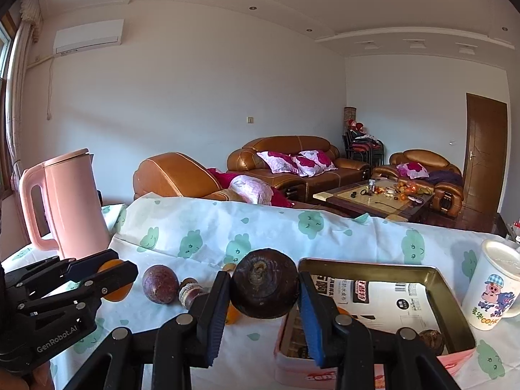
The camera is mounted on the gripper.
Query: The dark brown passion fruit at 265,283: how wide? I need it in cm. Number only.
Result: 3.5
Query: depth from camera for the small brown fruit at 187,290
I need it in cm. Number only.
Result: 24.4
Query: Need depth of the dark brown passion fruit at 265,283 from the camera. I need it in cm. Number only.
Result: 10.5
